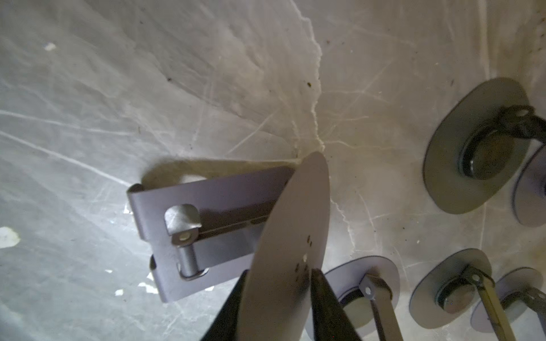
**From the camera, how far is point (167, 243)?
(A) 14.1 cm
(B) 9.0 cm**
(B)

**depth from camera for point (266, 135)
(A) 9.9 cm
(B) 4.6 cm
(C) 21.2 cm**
(A)

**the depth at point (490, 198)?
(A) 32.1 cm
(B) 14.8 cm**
(B)

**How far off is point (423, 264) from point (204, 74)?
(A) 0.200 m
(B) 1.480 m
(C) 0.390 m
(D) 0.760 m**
(A)

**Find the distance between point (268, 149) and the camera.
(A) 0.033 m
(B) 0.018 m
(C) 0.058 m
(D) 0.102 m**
(D)

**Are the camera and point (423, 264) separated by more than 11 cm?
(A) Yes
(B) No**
(A)

